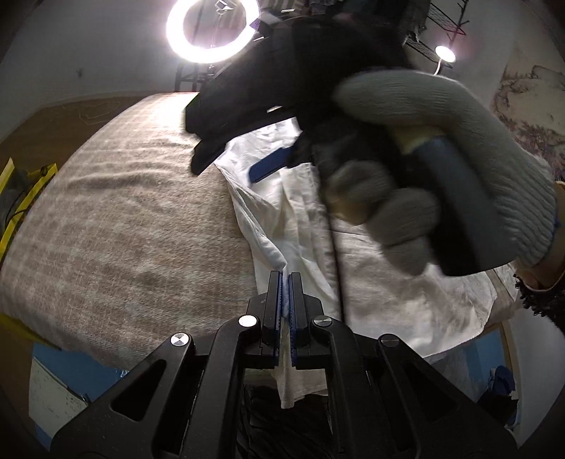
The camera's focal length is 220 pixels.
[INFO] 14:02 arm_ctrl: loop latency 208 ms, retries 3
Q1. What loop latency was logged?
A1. 208 ms

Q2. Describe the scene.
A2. A black gripper at the bottom of the view is pinching a piece of white fabric that lies on a surface covered with a beige checked cloth. A gloved hand holds another dark device in the foreground. Bright lights shine at the back of the room.

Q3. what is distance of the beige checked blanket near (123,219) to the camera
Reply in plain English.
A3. Around 19.0 cm.

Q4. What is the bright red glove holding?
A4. The glove is grey; it holds a dark device.

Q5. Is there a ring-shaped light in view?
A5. Yes, a glowing ring light is at the top of the photo.

